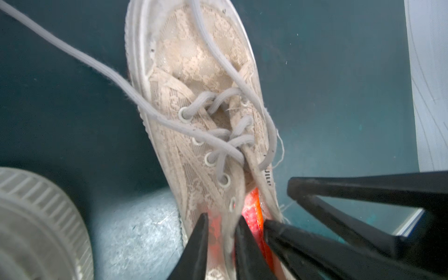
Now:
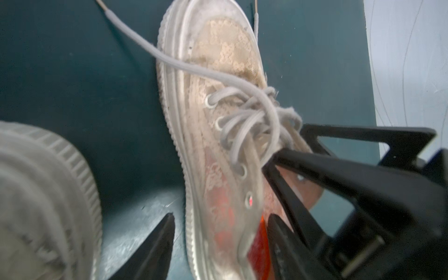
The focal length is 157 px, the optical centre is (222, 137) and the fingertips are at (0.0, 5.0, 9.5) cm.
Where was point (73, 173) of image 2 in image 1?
[43, 214]
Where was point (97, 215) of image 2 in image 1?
[80, 246]
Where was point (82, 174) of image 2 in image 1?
[56, 211]
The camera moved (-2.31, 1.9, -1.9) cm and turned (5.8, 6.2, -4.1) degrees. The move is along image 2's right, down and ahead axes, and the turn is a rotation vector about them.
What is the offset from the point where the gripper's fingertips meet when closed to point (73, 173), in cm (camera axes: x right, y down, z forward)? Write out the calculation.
In image 1: (43, 214)
Lens distortion: small
Corrected for the turn = (43, 214) rotated by (-5.8, -6.2, 4.1) degrees = (-22, 232)
Disparity in x = -22 − 73 = -95 px
Pixels from centre = -22 − 222 = -244 px
Depth = (focal length × move right − pixels from centre × move ahead) / disparity = (157 × (-2.31) − (-244) × (-1.9)) / (-95) = (-362.67 − 463.6) / (-95) = -826.27 / (-95) = 8.7 cm
Right of the camera = (x − centre x) × depth / focal length = (73 − 222) × 8.7 / 157 = -8.3 cm
Down from the camera = (y − centre y) × depth / focal length = (173 − 137) × 8.7 / 157 = 2.0 cm
From the fingertips = (right, down, depth) − fingertips = (-8.3, 2.0, 8.7) − (0.0, 5.0, 9.5) = (-8.3, -3.0, -0.8) cm
Would closing now pinch that exact spot? no
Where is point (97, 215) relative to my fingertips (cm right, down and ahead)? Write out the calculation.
In image 1: (80, 246)
Lens distortion: small
Corrected for the turn = (80, 246) rotated by (-5.8, -6.2, 4.1) degrees = (21, 274)
Disparity in x = 21 − 97 = -76 px
Pixels from centre = 21 − 222 = -201 px
Depth = (focal length × move right − pixels from centre × move ahead) / disparity = (157 × (-2.31) − (-201) × (-1.9)) / (-76) = (-362.67 − 381.9) / (-76) = -744.57 / (-76) = 9.8 cm
Right of the camera ≈ -7.9 cm
Down from the camera ≈ 4.6 cm
From the fingertips = (right, down, depth) − fingertips = (-7.9, 4.6, 9.8) − (0.0, 5.0, 9.5) = (-7.9, -0.4, 0.3) cm
Would closing now pinch that exact spot? no
